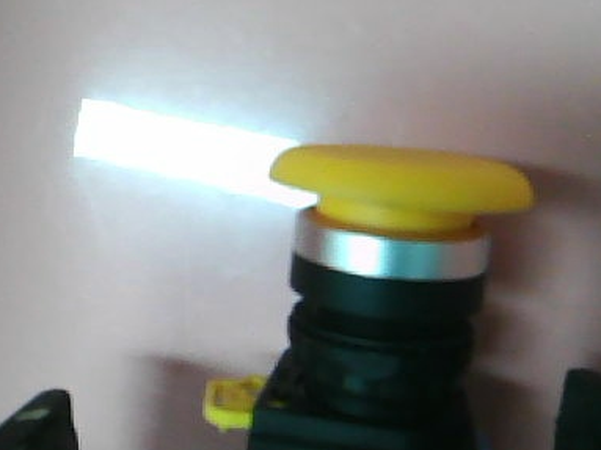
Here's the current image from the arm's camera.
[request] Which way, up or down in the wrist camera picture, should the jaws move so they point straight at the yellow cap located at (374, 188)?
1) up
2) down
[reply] 1
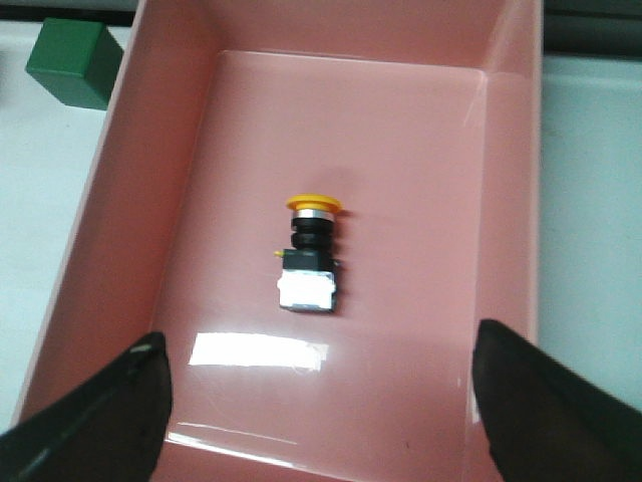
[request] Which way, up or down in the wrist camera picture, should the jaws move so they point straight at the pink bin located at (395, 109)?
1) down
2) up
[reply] 2
